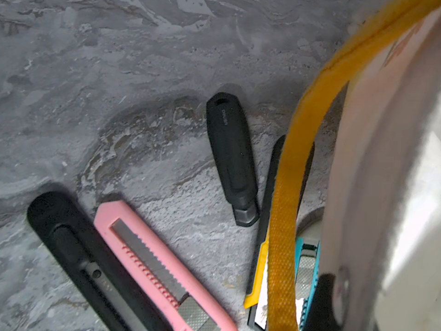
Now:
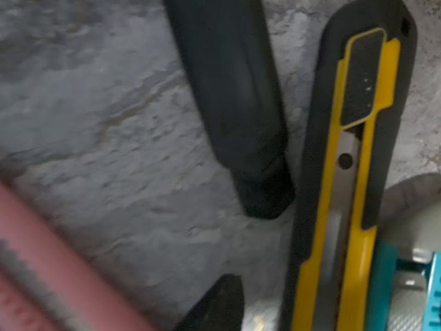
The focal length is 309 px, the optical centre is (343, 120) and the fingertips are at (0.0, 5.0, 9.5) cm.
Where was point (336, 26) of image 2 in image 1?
[281, 140]
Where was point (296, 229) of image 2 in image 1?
[259, 231]
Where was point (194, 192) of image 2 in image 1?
[214, 215]
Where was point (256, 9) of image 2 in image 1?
[246, 136]
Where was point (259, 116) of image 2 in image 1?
[246, 181]
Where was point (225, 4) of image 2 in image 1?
[234, 135]
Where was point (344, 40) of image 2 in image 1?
[284, 146]
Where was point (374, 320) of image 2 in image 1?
[292, 271]
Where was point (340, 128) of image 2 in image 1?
[279, 186]
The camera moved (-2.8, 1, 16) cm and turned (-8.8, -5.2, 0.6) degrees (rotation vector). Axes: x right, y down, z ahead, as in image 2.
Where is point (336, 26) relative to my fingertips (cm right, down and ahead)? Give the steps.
In image 1: (281, 140)
Lens distortion: small, but non-square pixels can throw off triangulation
Depth ≈ 11.0 cm
Right of the camera ≈ -0.3 cm
Down from the camera ≈ -3.1 cm
Offset = (right, down, depth) - fingertips = (-0.3, -3.1, 11.0) - (0.0, 5.0, 9.5) = (-0.3, -8.1, 1.5) cm
Would closing now pinch that exact spot? no
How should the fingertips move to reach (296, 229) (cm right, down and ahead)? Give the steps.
In image 1: (259, 231)
Lens distortion: small, but non-square pixels can throw off triangulation
Depth ≈ 10.6 cm
Right of the camera ≈ -1.6 cm
Down from the camera ≈ 3.5 cm
Offset = (right, down, depth) - fingertips = (-1.6, 3.5, 10.6) - (0.0, 5.0, 9.5) = (-1.6, -1.5, 1.1) cm
Would closing now pinch that exact spot? no
